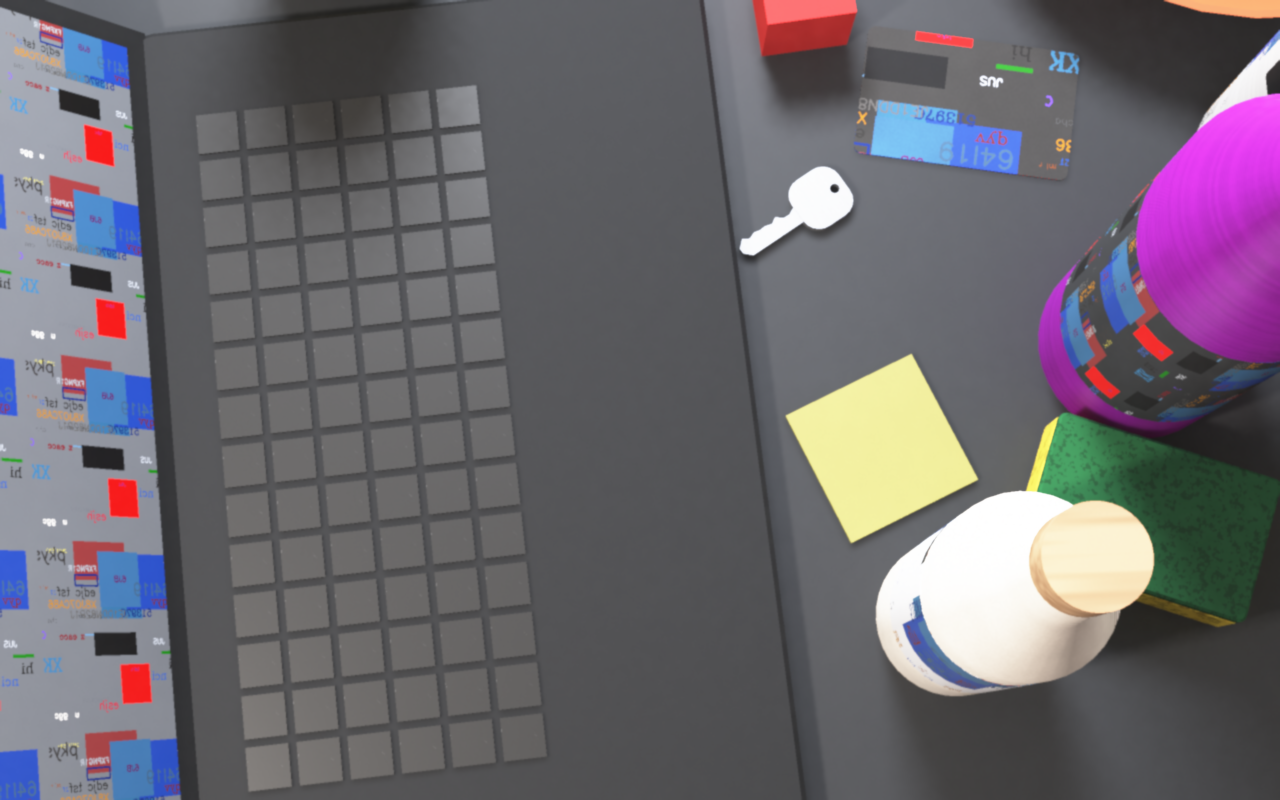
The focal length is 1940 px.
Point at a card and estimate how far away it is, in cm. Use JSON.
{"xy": [967, 103], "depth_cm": 78.2}
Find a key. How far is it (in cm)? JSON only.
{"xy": [805, 209], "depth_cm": 77.0}
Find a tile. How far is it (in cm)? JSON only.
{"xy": [881, 448], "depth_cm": 75.5}
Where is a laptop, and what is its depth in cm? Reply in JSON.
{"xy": [380, 413], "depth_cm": 74.5}
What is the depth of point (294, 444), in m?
0.743
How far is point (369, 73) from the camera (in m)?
0.771
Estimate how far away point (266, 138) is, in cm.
76.5
